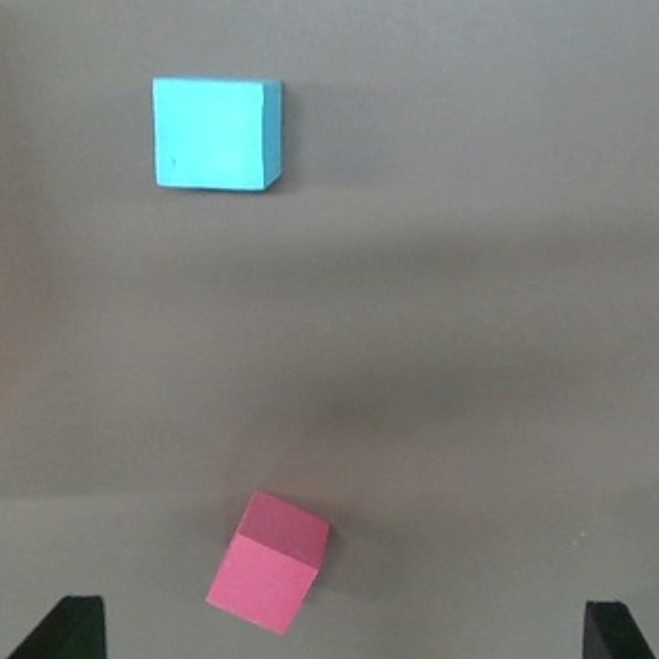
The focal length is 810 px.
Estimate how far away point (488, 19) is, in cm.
48.5
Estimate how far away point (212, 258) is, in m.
0.53
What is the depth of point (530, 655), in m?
0.62
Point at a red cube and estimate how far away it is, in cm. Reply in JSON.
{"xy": [268, 557], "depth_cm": 52.7}
